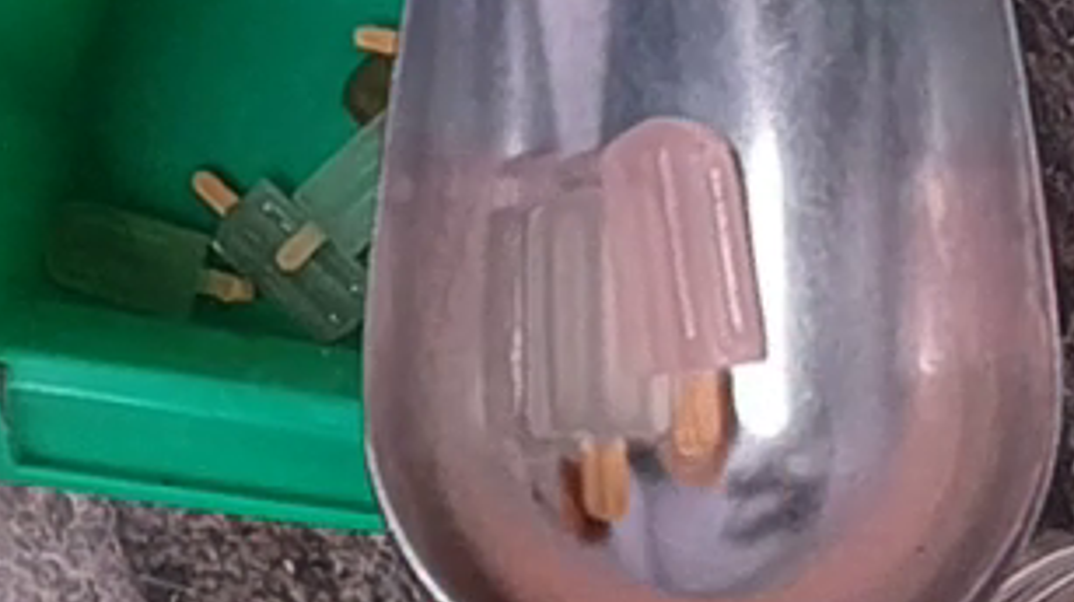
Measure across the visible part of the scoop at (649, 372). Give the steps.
Physical size ≈ 5.9 cm
Opposite edges: (370, 381), (1055, 359)
Size in pixels = √((1055 - 370)² + (381 - 359)²) = 685 px
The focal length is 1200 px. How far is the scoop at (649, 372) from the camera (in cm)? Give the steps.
Distance = focal length · physical size / size in pixels = 1200 · 5.9 / 685 = 10.3 cm
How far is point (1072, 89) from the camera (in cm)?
26.5
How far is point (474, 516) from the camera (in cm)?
9.2
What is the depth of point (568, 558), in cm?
9.2
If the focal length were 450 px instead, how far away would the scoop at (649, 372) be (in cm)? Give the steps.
Distance = focal length · physical size / size in pixels = 450 · 5.9 / 685 = 3.9 cm
